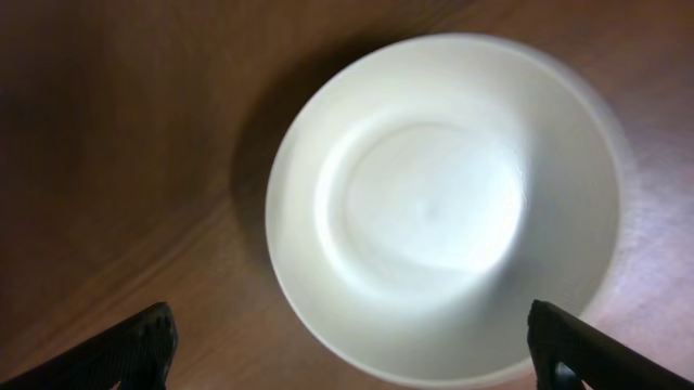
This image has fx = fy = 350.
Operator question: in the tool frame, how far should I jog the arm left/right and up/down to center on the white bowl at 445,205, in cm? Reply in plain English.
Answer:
To line the gripper up with the white bowl at 445,205 in its own frame, it should move 7.1 cm right and 3.9 cm down.
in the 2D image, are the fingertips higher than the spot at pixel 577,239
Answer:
No.
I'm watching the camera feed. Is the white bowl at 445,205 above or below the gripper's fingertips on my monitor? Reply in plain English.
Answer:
In the frame, the white bowl at 445,205 is above the gripper's fingertips.
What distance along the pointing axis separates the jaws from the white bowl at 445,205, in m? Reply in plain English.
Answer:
The along-axis distance from the fingertips to the white bowl at 445,205 works out to 0.152 m.
